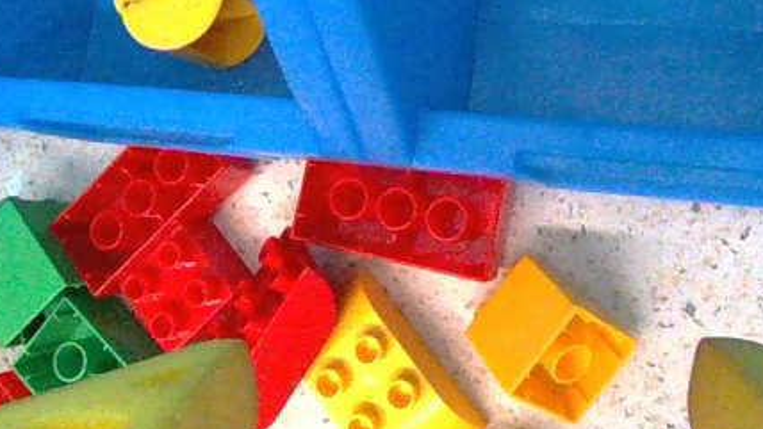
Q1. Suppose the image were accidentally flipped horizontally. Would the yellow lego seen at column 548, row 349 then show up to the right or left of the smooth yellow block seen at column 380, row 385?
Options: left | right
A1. left

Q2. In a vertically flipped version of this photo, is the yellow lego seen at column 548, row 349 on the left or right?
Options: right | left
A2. right

